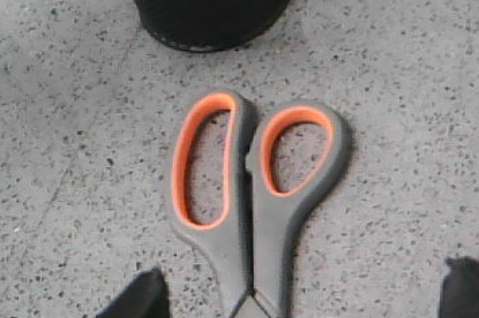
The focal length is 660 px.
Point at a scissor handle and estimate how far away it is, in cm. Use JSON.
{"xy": [279, 209], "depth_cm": 26.0}
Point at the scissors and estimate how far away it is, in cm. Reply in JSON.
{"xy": [246, 245], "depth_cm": 25.6}
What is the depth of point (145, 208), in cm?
28.2
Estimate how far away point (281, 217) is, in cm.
25.8
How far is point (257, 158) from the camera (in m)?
0.27
